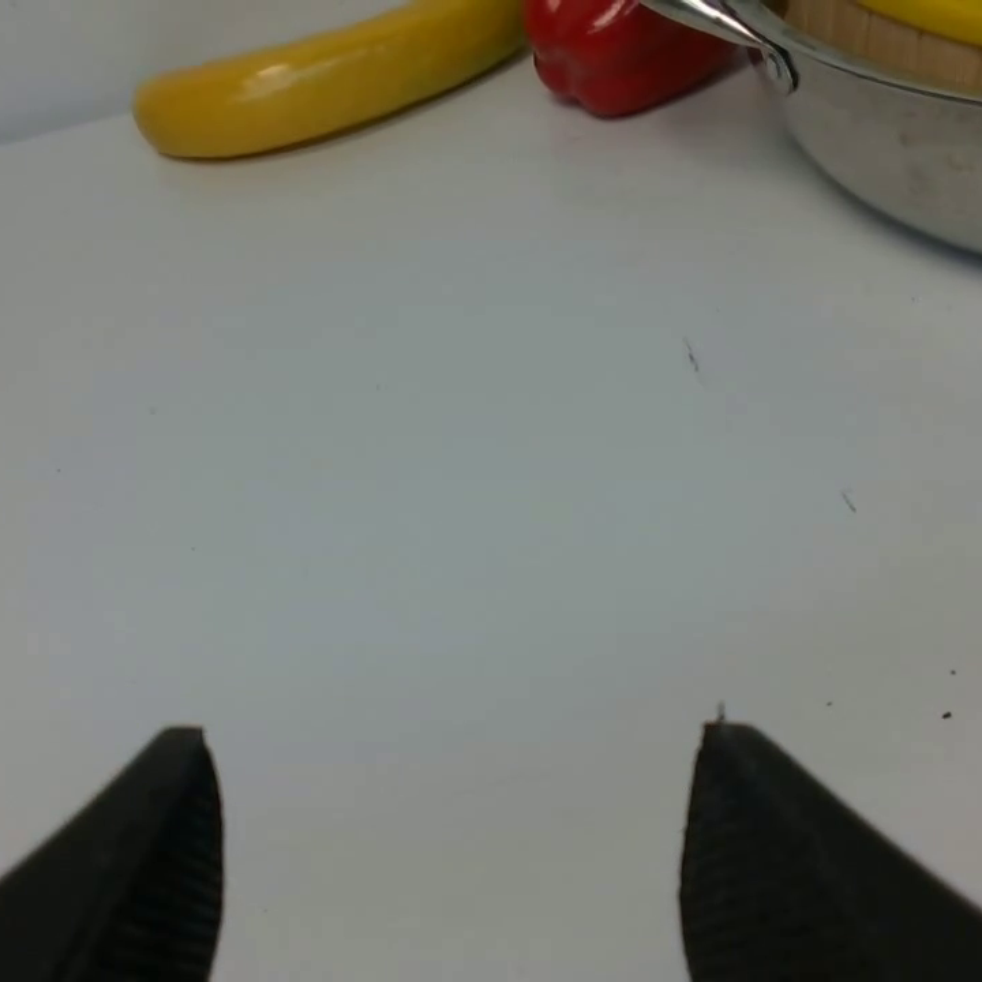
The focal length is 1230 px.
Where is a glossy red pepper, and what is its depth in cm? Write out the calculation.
Location: (622, 59)
Edges: (533, 58), (731, 58)
Apparent size = 731 - 533 = 198 px
Physical size ~ 7.5 cm
Distance from the camera = focal length * physical size / apparent size = 1230 * 7.5 / 198 = 46.6 cm
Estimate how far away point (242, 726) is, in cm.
29.7
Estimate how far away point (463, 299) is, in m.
0.404
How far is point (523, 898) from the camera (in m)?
0.253
